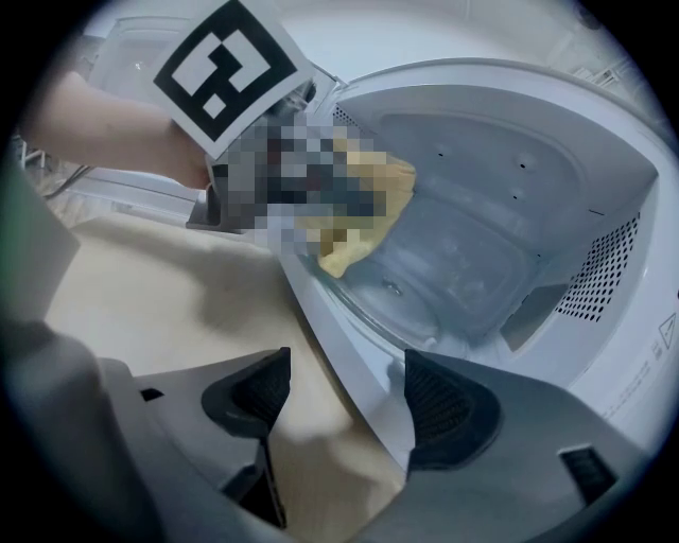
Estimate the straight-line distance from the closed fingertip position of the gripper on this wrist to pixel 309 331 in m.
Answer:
0.049

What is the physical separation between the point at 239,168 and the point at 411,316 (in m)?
0.202

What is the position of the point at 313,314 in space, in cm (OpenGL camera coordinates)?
(-2.3, -3.5, -12.9)

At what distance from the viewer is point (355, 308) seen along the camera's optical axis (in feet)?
0.383

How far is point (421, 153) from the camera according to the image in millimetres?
200

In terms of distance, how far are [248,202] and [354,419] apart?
171 millimetres

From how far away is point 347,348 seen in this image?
9.9cm

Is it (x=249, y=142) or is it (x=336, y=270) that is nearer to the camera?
(x=249, y=142)

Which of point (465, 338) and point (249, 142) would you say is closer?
point (249, 142)

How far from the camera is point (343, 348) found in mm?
102

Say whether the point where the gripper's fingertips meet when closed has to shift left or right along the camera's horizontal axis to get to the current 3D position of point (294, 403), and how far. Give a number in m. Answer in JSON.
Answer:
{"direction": "left", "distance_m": 0.025}

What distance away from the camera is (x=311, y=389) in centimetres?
10.3

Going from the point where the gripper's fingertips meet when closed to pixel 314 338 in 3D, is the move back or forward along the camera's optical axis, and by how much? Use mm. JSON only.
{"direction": "forward", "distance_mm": 38}

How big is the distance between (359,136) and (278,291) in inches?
9.63

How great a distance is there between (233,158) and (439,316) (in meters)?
0.286

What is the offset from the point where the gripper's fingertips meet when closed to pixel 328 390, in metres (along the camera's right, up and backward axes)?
(-0.003, -0.040, -0.001)

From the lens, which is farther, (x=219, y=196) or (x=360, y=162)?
(x=360, y=162)

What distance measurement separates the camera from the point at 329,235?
0.458ft

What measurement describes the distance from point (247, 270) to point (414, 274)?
12.40 inches

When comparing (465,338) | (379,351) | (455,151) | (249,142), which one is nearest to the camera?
(249,142)

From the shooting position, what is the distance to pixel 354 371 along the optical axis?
93mm

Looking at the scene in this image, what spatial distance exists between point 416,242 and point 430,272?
0.243 ft

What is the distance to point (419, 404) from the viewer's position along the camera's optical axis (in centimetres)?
6.1

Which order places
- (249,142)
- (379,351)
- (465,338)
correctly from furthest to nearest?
1. (465,338)
2. (379,351)
3. (249,142)

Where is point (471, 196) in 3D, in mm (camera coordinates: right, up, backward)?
(221, 128, -213)

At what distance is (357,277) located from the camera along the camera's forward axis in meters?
0.186

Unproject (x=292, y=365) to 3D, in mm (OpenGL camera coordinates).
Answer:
(-39, -74, -113)
